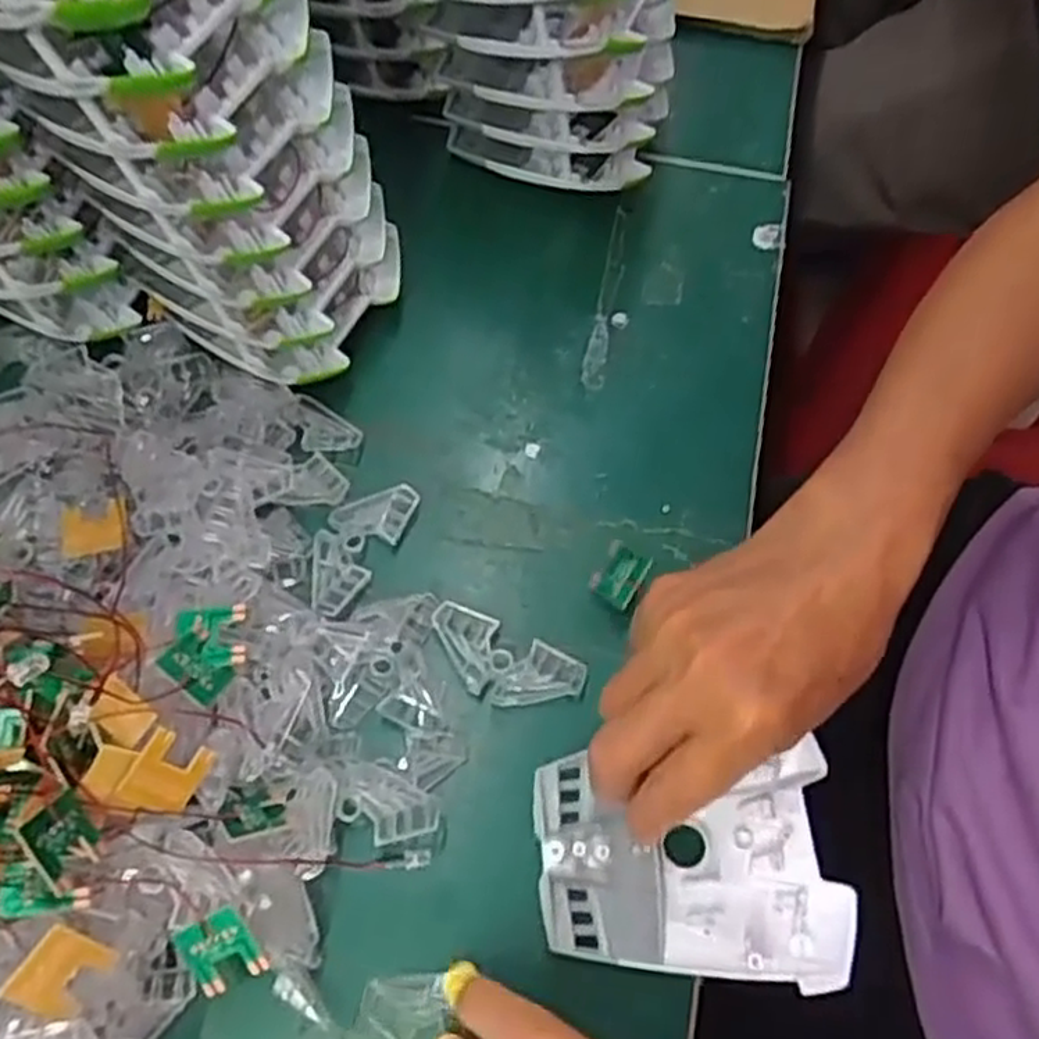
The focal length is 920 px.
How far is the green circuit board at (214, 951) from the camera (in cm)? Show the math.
Opposite edges: (180, 962), (249, 928)
Real size: about 2.6 cm
Size in the image = sqrt((249 - 180)^2 + (962 - 928)^2) = 77 px
Depth = focal length * real size / size in the image = 920 * 2.6 / 77 = 31.1 cm
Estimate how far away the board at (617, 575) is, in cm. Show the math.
Opposite edges: (635, 551), (605, 605)
Real size: about 2.6 cm
Size in the image = sqrt((635 - 605)^2 + (605 - 551)^2) = 62 px
Depth = focal length * real size / size in the image = 920 * 2.6 / 62 = 38.6 cm
